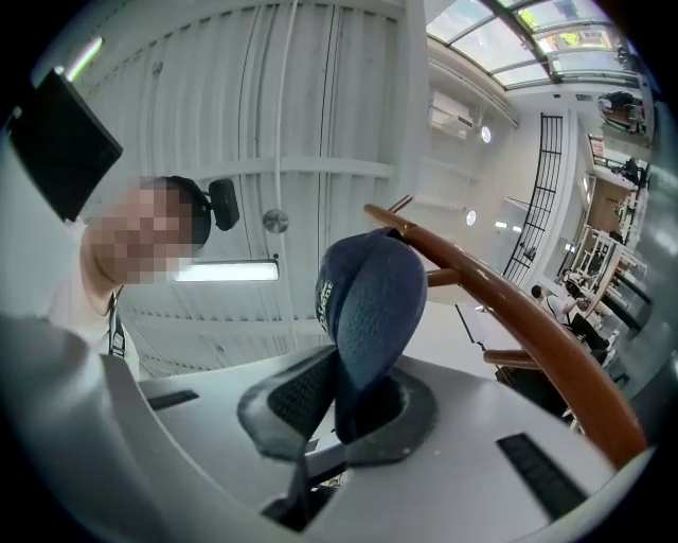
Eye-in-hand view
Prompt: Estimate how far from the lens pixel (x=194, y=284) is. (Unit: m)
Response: 1.66

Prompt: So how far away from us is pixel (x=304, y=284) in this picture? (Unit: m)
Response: 1.94

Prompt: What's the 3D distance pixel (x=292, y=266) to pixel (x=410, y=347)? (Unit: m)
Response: 1.60

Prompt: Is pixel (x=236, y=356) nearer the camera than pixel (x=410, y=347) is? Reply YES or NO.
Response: NO

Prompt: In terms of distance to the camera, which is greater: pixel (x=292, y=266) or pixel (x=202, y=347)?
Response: pixel (x=202, y=347)

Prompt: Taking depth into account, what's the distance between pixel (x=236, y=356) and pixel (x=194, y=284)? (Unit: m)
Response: 1.72

